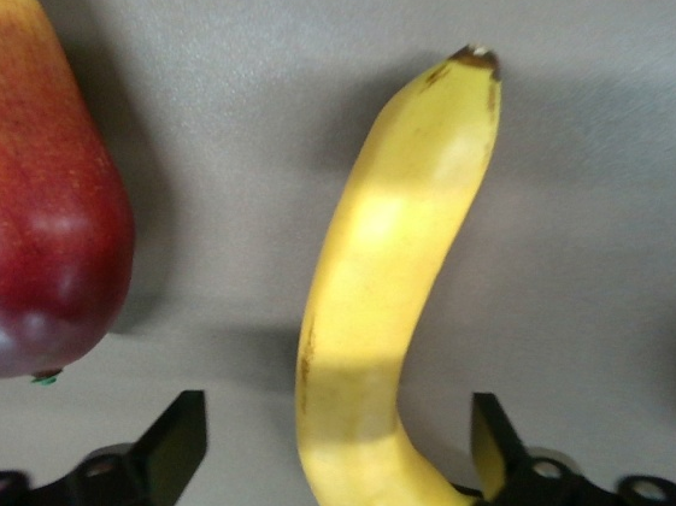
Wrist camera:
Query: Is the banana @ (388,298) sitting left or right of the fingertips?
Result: From what I can see, right.
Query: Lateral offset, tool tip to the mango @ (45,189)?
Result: 0.073 metres to the left to line up with the mango @ (45,189).
